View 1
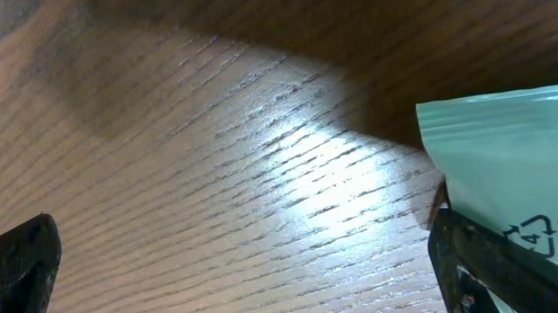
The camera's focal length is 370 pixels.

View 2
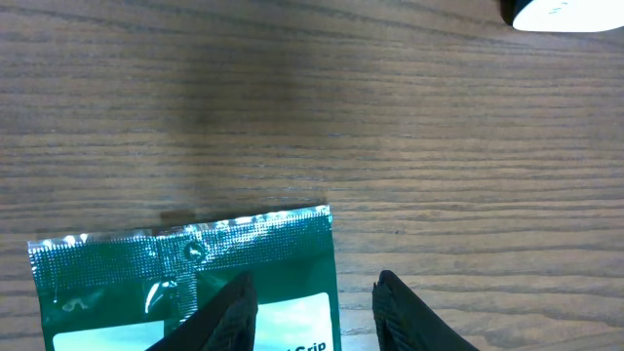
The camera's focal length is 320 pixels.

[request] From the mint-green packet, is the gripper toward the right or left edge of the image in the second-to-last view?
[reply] left
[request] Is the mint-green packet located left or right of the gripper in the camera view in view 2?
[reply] left
